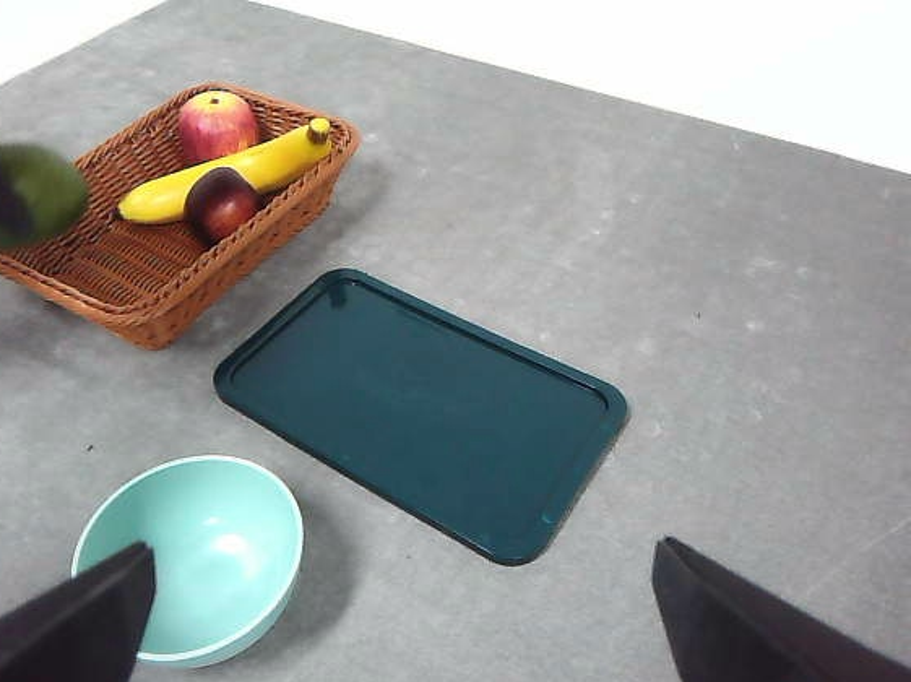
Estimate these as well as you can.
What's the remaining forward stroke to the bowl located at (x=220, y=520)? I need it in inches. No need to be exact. Something like 11 inches.
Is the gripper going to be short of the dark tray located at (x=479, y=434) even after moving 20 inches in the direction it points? no
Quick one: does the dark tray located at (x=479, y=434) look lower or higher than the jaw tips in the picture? The dark tray located at (x=479, y=434) is higher in the picture.
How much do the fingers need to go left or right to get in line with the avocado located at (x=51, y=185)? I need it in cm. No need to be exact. Should be 22 centimeters left.
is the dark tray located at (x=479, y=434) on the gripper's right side yes
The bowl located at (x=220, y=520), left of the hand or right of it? Left, judging by the image.
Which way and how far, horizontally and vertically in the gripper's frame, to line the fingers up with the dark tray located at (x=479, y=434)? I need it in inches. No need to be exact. It's 2 inches right and 5 inches down in the gripper's frame.
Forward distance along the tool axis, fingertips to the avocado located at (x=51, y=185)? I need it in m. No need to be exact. Roughly 0.37 meters.
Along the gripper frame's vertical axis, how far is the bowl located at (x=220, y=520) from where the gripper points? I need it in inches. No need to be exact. The up/down move of the end effector in its own frame that lines it up with the bowl located at (x=220, y=520) is 6 inches down.
